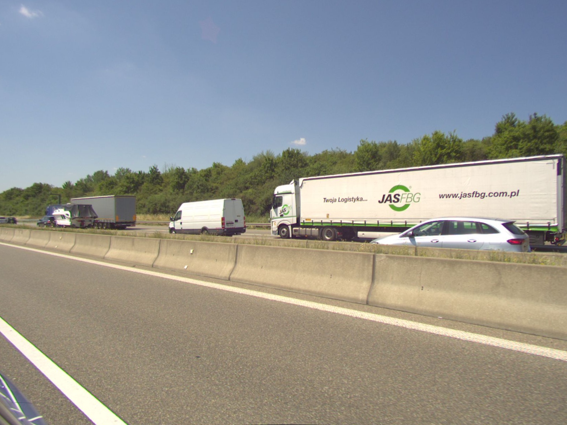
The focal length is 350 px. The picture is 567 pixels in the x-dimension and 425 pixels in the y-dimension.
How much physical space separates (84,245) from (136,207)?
2989 cm

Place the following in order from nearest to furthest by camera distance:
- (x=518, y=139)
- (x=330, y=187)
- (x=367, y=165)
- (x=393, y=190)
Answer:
1. (x=393, y=190)
2. (x=330, y=187)
3. (x=518, y=139)
4. (x=367, y=165)

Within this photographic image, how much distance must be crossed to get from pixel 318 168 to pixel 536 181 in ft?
117

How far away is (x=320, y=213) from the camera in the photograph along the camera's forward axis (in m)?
21.8

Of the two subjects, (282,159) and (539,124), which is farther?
(282,159)

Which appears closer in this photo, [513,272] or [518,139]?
[513,272]

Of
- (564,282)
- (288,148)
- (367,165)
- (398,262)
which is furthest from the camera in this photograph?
(288,148)

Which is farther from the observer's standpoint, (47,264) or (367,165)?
(367,165)

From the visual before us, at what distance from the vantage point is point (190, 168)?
254 feet

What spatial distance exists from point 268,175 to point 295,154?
250 inches

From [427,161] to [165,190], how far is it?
56.3m

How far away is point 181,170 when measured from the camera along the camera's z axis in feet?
246

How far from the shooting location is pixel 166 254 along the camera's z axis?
33.5 feet

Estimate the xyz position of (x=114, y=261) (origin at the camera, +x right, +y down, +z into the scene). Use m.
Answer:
(-5.69, 1.61, 11.97)

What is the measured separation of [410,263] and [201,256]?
17.6ft

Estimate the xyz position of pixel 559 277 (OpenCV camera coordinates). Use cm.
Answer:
(335, 76, 426)

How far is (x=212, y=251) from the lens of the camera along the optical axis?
8.77 metres

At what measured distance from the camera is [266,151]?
6837 centimetres

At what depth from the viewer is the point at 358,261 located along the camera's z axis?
6063 mm

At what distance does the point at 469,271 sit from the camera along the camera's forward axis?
494 centimetres

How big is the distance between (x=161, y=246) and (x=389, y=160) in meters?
41.4

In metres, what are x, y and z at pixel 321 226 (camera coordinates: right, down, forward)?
(2.55, 0.94, 23.93)

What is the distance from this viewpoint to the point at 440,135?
41.8 metres
